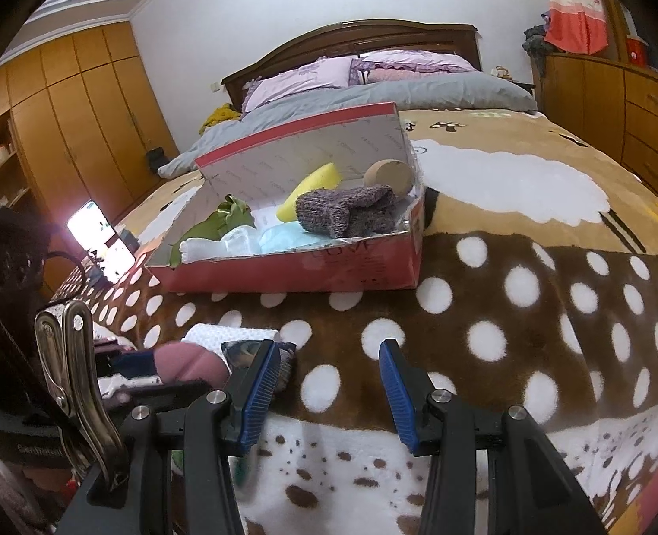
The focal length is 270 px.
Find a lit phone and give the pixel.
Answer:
[102, 238]

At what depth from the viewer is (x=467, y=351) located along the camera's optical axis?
13.2 centimetres

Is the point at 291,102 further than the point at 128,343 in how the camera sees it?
Yes

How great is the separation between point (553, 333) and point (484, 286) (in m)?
0.060

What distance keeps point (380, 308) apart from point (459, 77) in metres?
0.965

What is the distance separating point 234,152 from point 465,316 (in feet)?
1.018

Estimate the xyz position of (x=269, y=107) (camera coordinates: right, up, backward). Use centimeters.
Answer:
(-32.8, 88.9, -125.5)

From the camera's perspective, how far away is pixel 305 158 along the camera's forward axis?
0.294 metres

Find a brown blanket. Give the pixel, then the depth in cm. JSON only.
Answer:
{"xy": [482, 264], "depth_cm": 17.1}

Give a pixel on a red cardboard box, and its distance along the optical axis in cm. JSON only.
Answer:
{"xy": [296, 273], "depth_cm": 18.8}

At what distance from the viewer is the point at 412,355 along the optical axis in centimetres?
14.2

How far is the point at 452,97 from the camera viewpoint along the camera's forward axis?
2.215 feet

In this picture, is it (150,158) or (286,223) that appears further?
(150,158)

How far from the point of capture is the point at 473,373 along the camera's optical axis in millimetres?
120

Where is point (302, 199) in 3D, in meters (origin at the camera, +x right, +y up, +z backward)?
(-0.022, 0.054, -0.207)

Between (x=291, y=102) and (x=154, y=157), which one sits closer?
(x=291, y=102)

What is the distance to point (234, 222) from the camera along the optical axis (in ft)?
0.854

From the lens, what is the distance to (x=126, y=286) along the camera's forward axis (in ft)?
1.033

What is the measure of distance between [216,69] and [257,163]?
237.9 cm

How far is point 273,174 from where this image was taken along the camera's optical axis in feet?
1.046

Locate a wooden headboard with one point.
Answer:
(356,35)
